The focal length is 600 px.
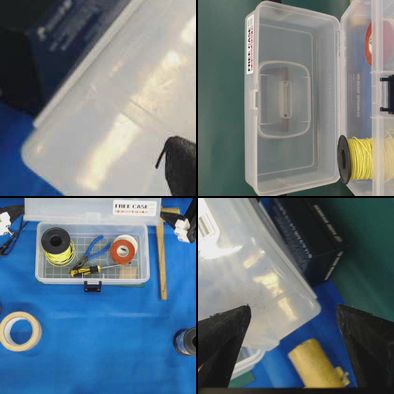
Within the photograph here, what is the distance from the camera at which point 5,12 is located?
0.311 meters

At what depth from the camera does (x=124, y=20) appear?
399mm

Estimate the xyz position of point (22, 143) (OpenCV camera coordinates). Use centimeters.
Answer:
(-4.9, 2.9, 38.2)

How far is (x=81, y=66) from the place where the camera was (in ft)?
1.237

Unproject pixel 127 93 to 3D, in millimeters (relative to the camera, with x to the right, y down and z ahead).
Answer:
(19, -3, 390)

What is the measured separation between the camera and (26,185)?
364 mm

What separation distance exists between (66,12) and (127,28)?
8.1cm

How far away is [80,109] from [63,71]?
3.5cm

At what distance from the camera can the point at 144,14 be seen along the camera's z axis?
40.8 centimetres

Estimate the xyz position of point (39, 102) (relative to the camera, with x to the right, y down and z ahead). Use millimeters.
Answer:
(-36, 3, 367)

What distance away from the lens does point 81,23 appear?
0.357m

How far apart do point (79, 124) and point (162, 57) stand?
0.072 m

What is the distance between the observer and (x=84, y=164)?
36.6 cm

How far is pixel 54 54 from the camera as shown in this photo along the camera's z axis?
34.0 cm

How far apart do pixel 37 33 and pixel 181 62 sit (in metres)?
0.123

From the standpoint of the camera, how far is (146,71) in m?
0.396
